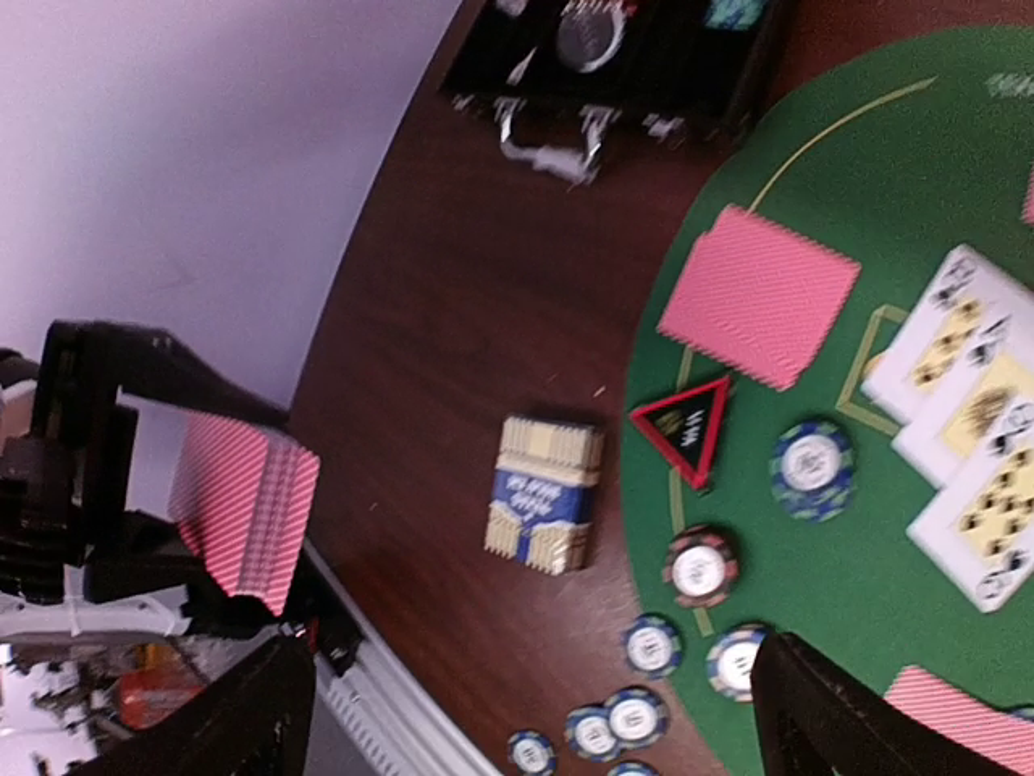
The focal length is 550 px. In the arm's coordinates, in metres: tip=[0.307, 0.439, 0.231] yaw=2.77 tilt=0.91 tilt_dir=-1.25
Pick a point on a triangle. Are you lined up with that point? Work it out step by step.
Triangle: pixel (680, 424)
Spot straight below the gripper: (795, 562)
Error right in the picture ≈ -0.056 m
Error up in the picture ≈ 0.078 m
Picture right, in the arm's axes = (cos(yaw), sin(yaw)) = (cos(2.77), sin(2.77)) = (-0.932, 0.363)
Picture up, in the arm's axes = (-sin(yaw), cos(yaw)) = (-0.363, -0.932)
Move = error right · picture right + error up · picture up = -0.056 · (-0.932, 0.363) + 0.078 · (-0.363, -0.932) = (0.024, -0.093) m
New position = tip + move = (0.307, 0.439) + (0.024, -0.093) = (0.331, 0.346) m
Length of the move = √(0.024² + (-0.093)²) = 0.096 m
Lined up (within 0.02 m)? 0.096 ≥ 0.02, so no
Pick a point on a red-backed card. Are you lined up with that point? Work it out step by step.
Red-backed card: pixel (760, 295)
Spot straight below the gripper: (795, 562)
Error right in the picture ≈ -0.003 m
Error up in the picture ≈ 0.144 m
Picture right, in the arm's axes = (cos(yaw), sin(yaw)) = (cos(2.77), sin(2.77)) = (-0.932, 0.363)
Picture up, in the arm's axes = (-sin(yaw), cos(yaw)) = (-0.363, -0.932)
Move = error right · picture right + error up · picture up = -0.003 · (-0.932, 0.363) + 0.144 · (-0.363, -0.932) = (-0.049, -0.135) m
New position = tip + move = (0.307, 0.439) + (-0.049, -0.135) = (0.258, 0.304) m
Length of the move = √((-0.049)² + (-0.135)²) = 0.144 m
Lined up (within 0.02 m)? 0.144 ≥ 0.02, so no
